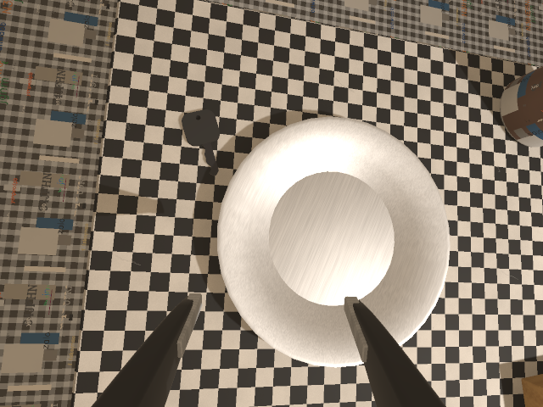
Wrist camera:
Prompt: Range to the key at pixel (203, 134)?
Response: It's roughly 27.6 cm from the lens.

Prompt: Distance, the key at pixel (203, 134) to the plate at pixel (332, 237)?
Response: Just about 13.8 cm.

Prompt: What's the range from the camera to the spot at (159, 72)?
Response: Its depth is about 27.7 cm.

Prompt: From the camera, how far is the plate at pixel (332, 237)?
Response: Looks like 28.9 cm.

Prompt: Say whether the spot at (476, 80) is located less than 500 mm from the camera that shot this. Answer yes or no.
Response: Yes

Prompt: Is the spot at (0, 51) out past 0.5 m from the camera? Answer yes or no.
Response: Yes

